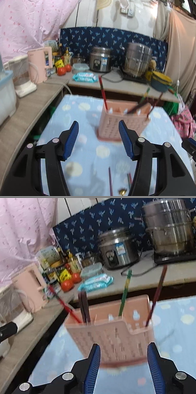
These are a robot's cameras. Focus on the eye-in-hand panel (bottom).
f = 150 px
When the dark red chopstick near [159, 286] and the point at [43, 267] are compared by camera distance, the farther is the point at [43, 267].
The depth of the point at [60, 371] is 38 cm.
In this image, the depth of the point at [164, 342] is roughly 34 cm.
